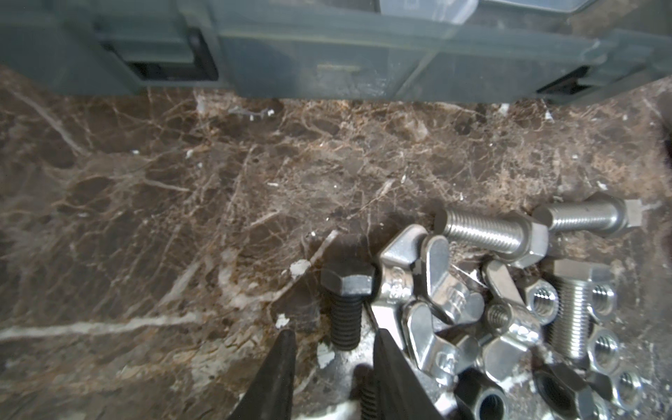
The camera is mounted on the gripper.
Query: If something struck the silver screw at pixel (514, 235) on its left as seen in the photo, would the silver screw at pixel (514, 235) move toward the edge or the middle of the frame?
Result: the edge
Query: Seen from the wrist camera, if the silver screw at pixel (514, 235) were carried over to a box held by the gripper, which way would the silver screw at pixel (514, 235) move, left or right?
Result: left
